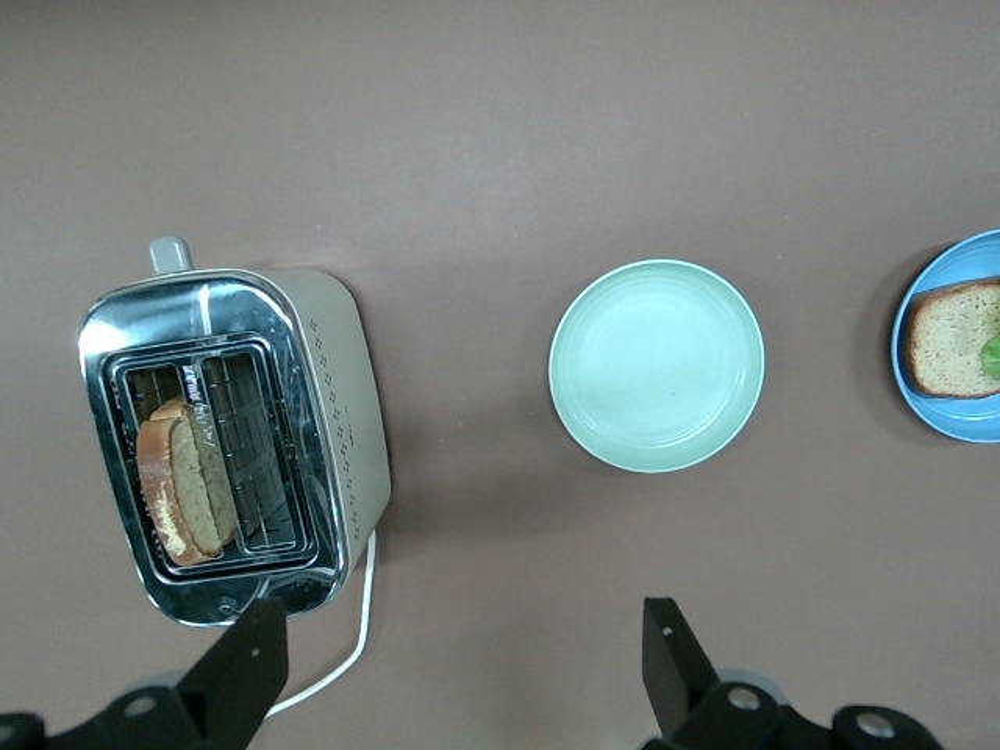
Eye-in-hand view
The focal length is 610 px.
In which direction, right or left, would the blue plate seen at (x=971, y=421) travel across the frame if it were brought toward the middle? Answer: left
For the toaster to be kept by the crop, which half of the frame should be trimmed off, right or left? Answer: right
